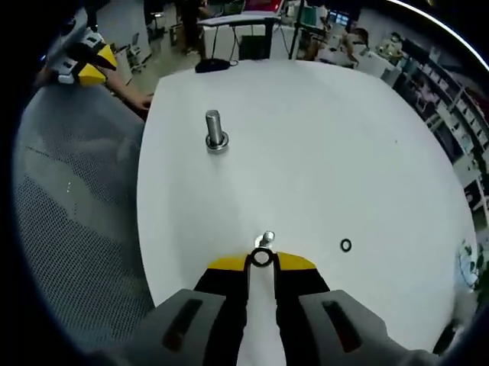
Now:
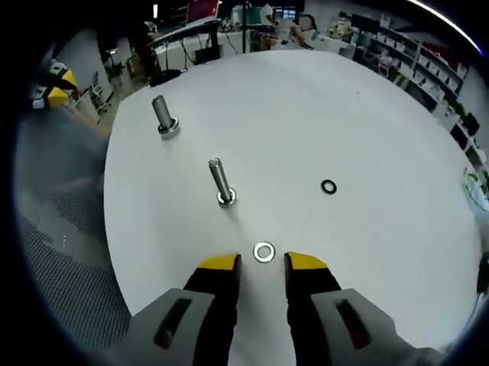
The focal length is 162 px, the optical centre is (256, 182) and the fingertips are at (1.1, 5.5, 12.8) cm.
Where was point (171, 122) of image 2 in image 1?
[221, 138]
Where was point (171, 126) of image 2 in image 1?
[220, 144]
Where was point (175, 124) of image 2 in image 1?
[225, 142]
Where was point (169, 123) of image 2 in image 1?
[219, 140]
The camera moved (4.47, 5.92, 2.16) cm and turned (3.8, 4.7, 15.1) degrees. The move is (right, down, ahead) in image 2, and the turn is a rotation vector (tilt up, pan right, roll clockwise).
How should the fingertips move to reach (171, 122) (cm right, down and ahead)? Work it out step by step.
Same point in image 1: (221, 138)
Lens distortion: too large to triangulate
Depth by eye ≈ 21.4 cm
Right of the camera ≈ -13.2 cm
Down from the camera ≈ -9.4 cm
From the fingertips = (right, down, depth) − fingertips = (-13.2, -9.4, 21.4) − (1.1, 5.5, 12.8) = (-14.3, -14.9, 8.6) cm
Between the fingers? no
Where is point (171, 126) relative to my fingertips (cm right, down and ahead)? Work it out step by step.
Same point in image 1: (220, 144)
Lens distortion: too large to triangulate
Depth by eye ≈ 21.4 cm
Right of the camera ≈ -13.1 cm
Down from the camera ≈ -8.6 cm
From the fingertips = (right, down, depth) − fingertips = (-13.1, -8.6, 21.4) − (1.1, 5.5, 12.8) = (-14.2, -14.1, 8.6) cm
Between the fingers? no
